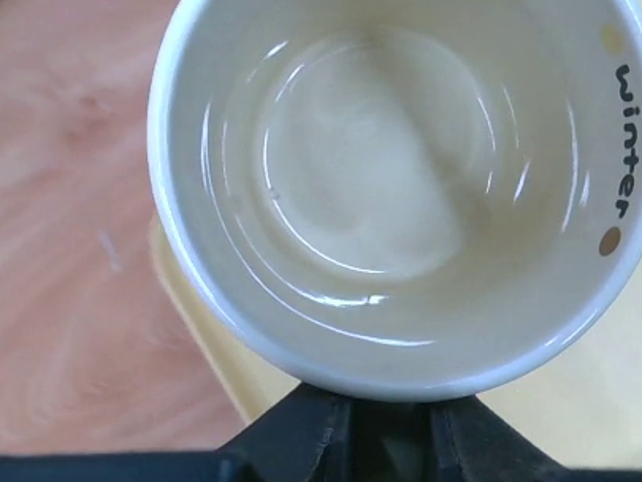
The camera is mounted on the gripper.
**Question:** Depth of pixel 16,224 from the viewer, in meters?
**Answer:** 0.311

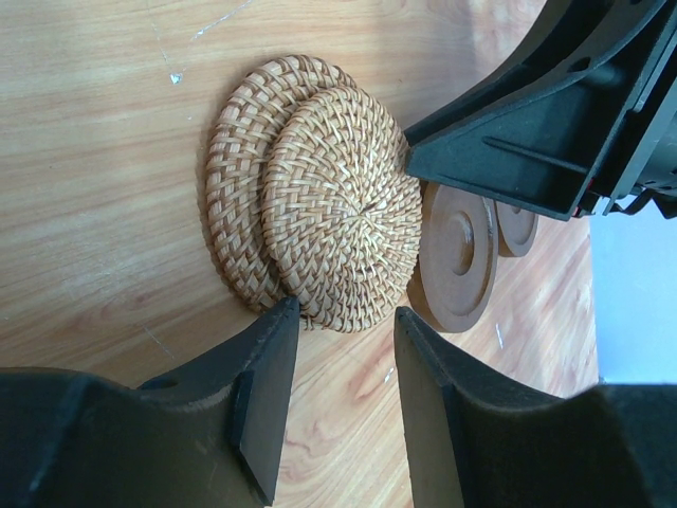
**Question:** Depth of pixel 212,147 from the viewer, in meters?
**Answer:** 0.130

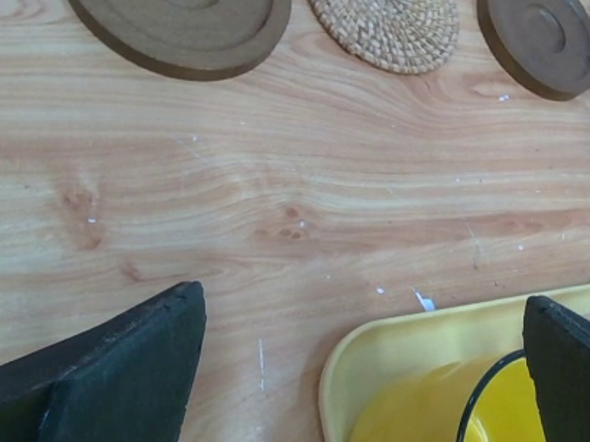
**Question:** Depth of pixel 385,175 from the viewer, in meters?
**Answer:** 0.302

